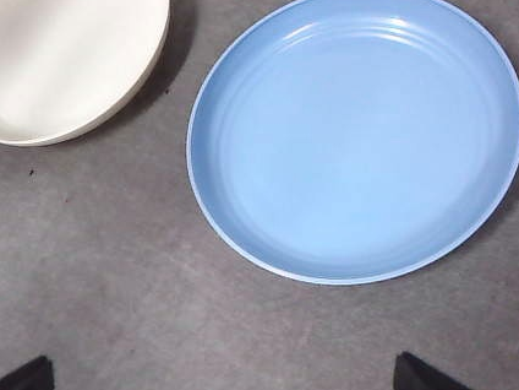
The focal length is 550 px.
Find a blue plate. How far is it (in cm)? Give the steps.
Pixel: (356, 134)
Edges: (204, 211), (508, 59)
Span in pixels = √((508 - 204)² + (211 - 59)²) = 340 px
Physical span ≈ 19.7 cm
Distance from the camera = focal length × physical span / span in pixels = 550 × 19.7 / 340 = 31.9 cm
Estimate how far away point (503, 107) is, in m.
0.318
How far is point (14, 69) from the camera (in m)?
0.458
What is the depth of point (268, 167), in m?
0.364
